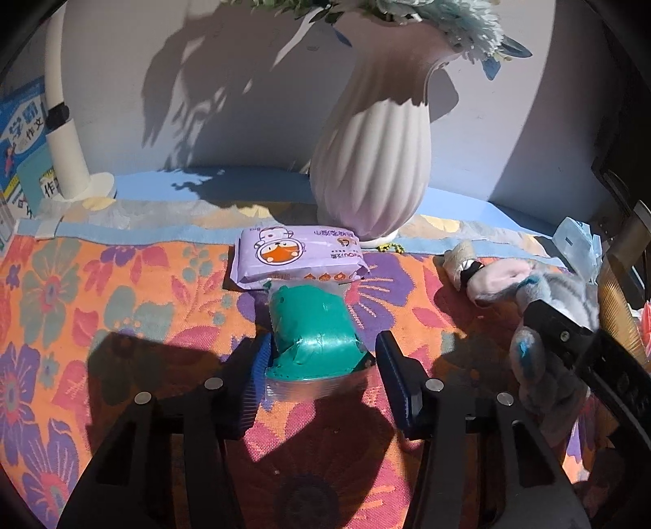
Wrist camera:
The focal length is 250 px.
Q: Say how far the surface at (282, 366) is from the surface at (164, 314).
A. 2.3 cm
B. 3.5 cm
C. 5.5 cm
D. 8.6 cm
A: D. 8.6 cm
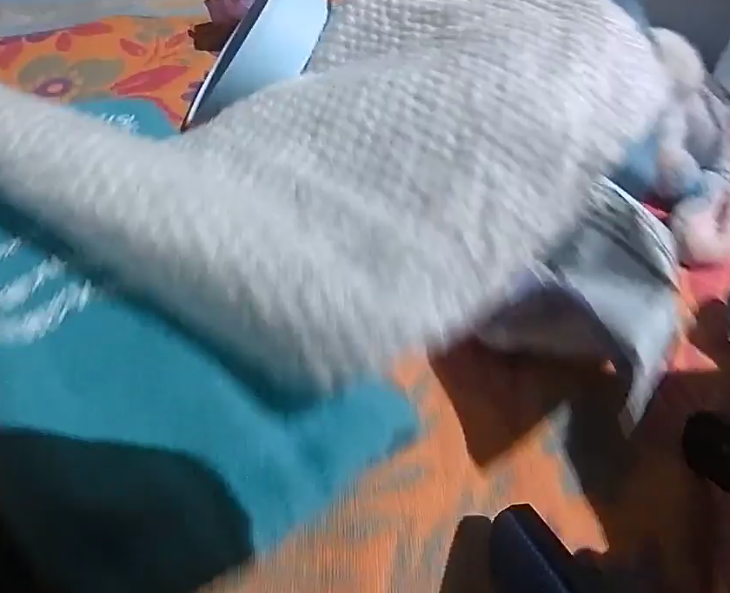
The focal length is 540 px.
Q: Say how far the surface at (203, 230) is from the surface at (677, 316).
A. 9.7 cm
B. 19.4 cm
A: A. 9.7 cm
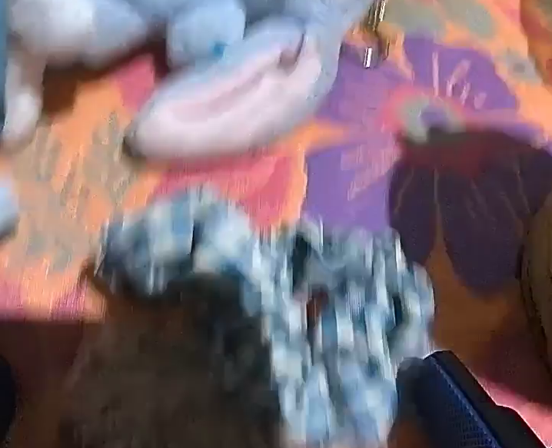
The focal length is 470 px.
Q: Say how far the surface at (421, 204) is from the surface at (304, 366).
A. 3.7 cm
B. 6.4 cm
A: B. 6.4 cm
